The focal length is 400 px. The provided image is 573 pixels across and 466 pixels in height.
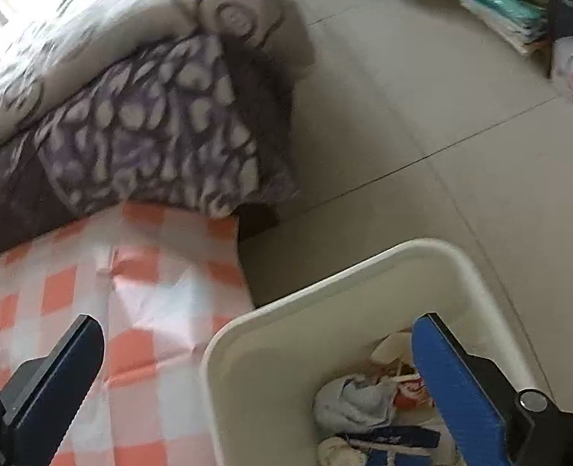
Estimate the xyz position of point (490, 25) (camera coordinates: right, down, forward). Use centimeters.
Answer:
(42.6, -41.5, 65.3)

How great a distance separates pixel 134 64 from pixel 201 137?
0.136 metres

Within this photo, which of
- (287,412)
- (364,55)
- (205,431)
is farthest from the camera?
(364,55)

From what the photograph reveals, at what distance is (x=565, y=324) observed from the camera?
1.378 ft

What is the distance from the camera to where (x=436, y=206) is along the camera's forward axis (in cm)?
58.0

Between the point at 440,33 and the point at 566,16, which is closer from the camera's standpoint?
the point at 566,16

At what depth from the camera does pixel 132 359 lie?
1.060ft

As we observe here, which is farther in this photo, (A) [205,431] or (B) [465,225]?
(B) [465,225]

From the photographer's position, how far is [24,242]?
1.606 ft

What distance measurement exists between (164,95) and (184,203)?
13.9cm

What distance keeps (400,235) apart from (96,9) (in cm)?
56.4

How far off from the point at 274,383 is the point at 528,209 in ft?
1.452

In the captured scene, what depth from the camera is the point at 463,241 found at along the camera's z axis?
0.536 meters

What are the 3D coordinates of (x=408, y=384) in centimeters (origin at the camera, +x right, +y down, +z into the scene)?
(12.9, 16.0, 38.4)

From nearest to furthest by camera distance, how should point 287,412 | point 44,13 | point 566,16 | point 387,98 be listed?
point 287,412 < point 566,16 < point 387,98 < point 44,13

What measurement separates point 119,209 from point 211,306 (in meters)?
0.205

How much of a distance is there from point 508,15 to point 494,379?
2.426 ft

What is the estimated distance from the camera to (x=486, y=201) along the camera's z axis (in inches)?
21.70

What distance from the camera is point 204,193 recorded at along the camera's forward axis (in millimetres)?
445

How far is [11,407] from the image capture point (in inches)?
2.51

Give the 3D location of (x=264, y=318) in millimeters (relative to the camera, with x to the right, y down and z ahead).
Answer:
(-16, 66, 303)

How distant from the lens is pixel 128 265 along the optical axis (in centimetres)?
40.0

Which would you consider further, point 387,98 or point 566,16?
point 387,98
